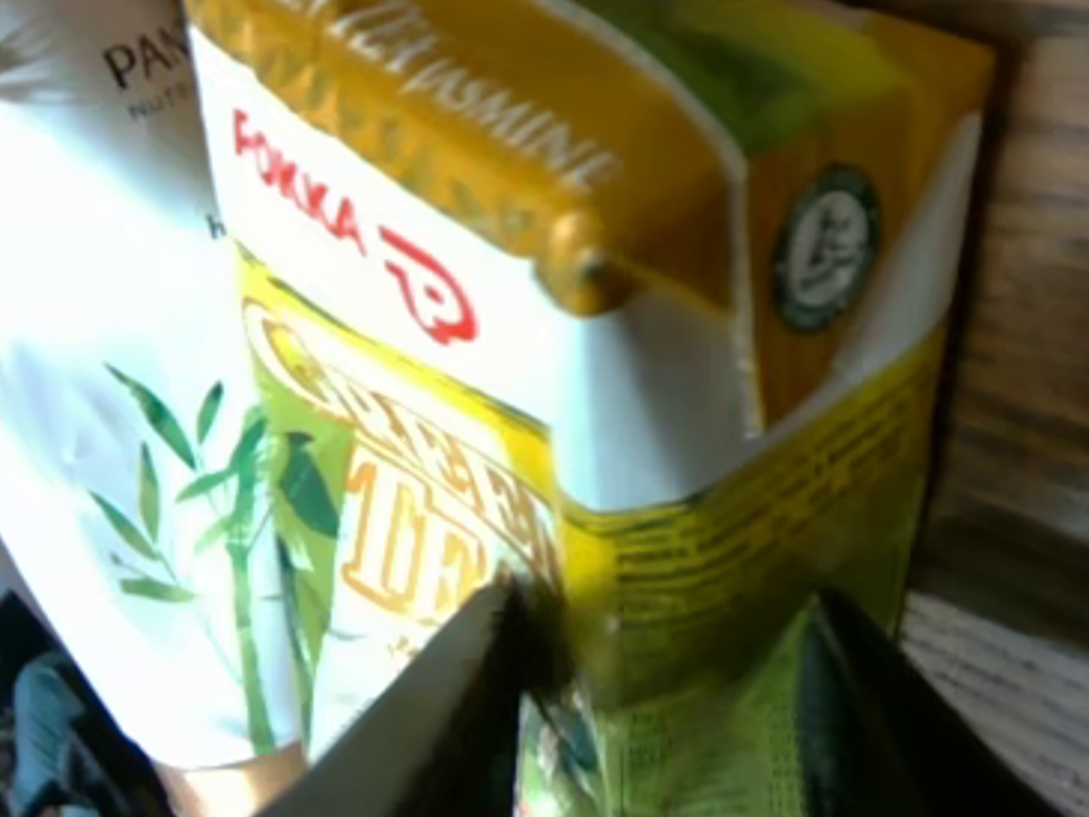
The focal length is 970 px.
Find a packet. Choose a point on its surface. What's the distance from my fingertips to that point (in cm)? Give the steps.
Where the fingertips would meet: at (660, 640), depth ~ 9.5 cm
Packet: at (595, 159), depth ~ 5.7 cm
Ahead = object depth - fingertip depth = 5.7 - 9.5 = -3.8 cm
Right of the fingertips ~ -0.4 cm
Down from the fingertips ~ -4.2 cm
Straight-line distance = sqrt(ahead**2 + right**2 + down**2) = sqrt((-3.8)**2 + (-0.4)**2 + (-4.2)**2) = 5.7 cm
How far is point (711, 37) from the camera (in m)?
0.068
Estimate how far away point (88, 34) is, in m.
0.127
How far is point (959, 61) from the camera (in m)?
0.071
